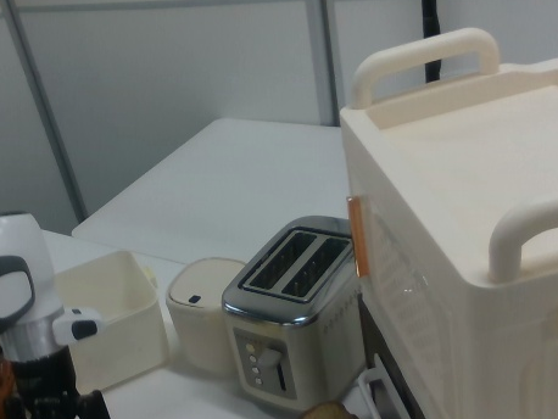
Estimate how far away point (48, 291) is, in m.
0.907
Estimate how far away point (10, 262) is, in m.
0.843
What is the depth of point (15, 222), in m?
0.870
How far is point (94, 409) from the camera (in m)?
0.924
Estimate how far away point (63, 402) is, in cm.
93.7
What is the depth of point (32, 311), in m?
0.889
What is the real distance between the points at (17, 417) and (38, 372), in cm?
11.4
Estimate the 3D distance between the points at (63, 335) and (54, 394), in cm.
7.5
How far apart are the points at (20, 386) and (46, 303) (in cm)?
11.5
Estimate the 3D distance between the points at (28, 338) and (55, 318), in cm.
4.0
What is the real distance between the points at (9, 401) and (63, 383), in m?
0.100
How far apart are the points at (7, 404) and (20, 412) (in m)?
0.021
